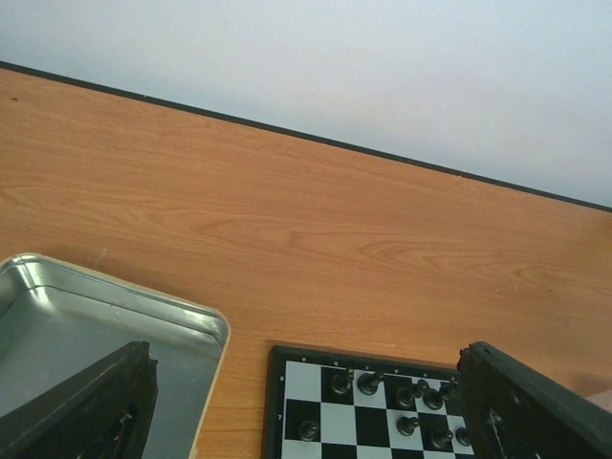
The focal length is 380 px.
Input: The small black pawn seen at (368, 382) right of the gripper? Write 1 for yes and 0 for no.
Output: 1
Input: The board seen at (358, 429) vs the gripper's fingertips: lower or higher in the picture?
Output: lower
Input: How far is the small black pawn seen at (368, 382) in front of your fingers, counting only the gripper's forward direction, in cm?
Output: 17.8
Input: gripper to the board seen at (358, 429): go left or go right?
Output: right
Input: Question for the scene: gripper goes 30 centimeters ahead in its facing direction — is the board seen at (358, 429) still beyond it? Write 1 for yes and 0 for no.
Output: 0
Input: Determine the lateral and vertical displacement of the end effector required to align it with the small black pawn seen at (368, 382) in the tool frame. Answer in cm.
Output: 5.6 to the right / 19.4 down
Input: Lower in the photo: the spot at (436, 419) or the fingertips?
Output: the spot at (436, 419)
